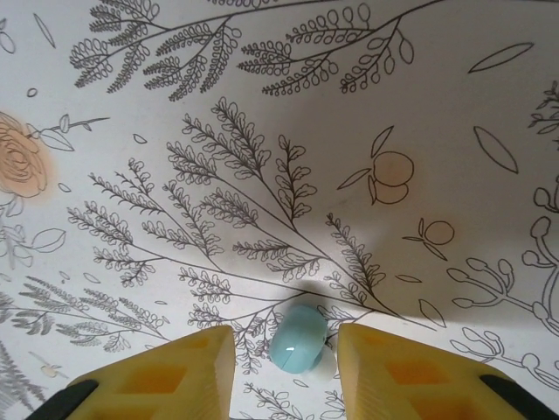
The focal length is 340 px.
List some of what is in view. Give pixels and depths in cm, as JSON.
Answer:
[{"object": "loose teal earbud", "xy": [299, 335], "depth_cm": 9.9}]

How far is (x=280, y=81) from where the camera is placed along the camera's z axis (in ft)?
0.260

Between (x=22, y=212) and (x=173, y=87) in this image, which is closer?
(x=173, y=87)

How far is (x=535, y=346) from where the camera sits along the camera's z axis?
0.091 m

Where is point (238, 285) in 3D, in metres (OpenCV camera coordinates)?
(-0.014, 0.024, 0.110)

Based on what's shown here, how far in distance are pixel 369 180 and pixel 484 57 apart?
34 millimetres

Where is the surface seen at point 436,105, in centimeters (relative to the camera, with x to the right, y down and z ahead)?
(3.3, -2.2, 7.3)

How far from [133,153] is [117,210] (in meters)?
0.022

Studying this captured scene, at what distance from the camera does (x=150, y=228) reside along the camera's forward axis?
10.9 cm

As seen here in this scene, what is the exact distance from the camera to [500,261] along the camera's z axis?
84mm

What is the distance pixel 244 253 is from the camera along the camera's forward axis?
10.4cm

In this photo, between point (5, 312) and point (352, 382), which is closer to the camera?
point (352, 382)

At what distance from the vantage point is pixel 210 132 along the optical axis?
0.089 metres

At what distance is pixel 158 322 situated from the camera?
0.423ft

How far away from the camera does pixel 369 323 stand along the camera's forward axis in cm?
10.3

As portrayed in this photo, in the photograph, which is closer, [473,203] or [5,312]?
[473,203]

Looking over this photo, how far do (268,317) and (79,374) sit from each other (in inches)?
4.51

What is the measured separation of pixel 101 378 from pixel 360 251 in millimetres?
66
